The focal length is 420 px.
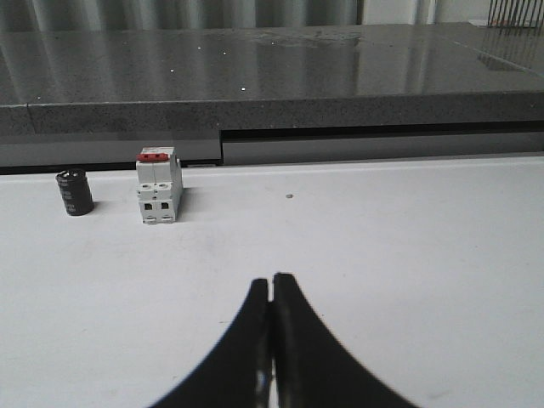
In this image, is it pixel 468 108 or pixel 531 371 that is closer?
pixel 531 371

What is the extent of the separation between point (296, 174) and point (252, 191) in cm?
7.3

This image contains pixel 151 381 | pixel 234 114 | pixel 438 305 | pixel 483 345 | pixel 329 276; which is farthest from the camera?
pixel 234 114

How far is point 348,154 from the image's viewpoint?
599 mm

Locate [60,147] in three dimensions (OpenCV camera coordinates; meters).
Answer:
(-0.279, -0.062, 0.565)

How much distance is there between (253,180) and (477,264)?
27.7 cm

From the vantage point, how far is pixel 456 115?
0.553 meters

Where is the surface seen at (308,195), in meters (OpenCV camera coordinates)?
(0.049, 0.002, 0.513)

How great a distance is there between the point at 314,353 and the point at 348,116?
49.6cm

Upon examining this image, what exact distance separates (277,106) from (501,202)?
29.1 cm

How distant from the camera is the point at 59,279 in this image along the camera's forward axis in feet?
1.265

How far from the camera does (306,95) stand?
54.2cm

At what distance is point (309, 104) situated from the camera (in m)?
0.533

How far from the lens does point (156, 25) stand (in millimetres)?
1054

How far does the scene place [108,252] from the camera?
1.376 ft

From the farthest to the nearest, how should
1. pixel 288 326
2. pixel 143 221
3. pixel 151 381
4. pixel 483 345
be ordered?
pixel 143 221 > pixel 483 345 > pixel 151 381 > pixel 288 326

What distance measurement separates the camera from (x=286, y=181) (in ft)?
1.791

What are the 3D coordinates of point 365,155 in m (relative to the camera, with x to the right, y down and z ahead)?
(0.138, -0.055, 0.602)

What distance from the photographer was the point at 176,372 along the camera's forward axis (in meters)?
0.298

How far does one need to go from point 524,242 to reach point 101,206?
462 mm

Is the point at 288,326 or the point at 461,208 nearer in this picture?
the point at 288,326

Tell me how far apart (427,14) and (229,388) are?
119.3 cm

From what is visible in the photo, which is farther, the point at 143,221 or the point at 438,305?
the point at 143,221
